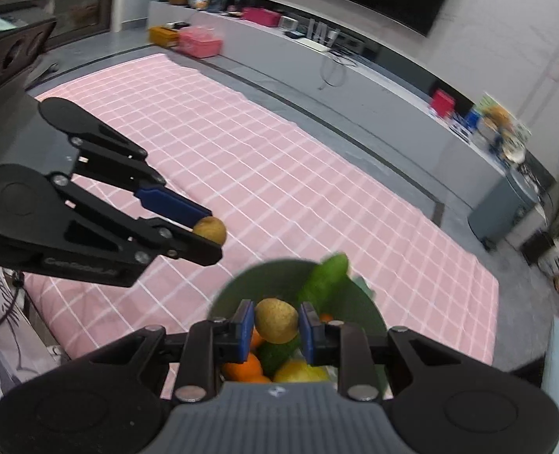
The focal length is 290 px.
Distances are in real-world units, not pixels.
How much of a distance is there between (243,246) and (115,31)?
110.80 inches

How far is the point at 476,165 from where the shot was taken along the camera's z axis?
4.327 ft

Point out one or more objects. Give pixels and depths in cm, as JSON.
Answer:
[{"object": "bowl", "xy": [243, 285], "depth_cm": 30.0}, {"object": "yellow fruit", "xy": [300, 371], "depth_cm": 25.8}]

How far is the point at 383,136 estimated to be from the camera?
1.577 meters

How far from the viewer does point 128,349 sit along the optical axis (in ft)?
0.256

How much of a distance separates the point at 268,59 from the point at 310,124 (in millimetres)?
604

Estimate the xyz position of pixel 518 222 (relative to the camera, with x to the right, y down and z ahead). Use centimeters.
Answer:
(121.3, -3.8, 112.6)

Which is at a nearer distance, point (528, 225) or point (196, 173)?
point (196, 173)

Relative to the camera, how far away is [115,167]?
0.506 ft

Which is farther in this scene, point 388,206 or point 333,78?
point 333,78

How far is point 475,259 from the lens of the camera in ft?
1.754

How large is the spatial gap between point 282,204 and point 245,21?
1.843 meters

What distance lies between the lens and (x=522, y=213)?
1079 mm

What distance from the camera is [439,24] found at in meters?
1.188

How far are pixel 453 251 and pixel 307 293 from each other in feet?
1.344

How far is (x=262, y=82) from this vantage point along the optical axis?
66.61 inches

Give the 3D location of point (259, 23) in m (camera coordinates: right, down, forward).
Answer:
(-0.134, -1.417, 1.686)

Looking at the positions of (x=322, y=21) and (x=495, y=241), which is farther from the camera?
(x=322, y=21)
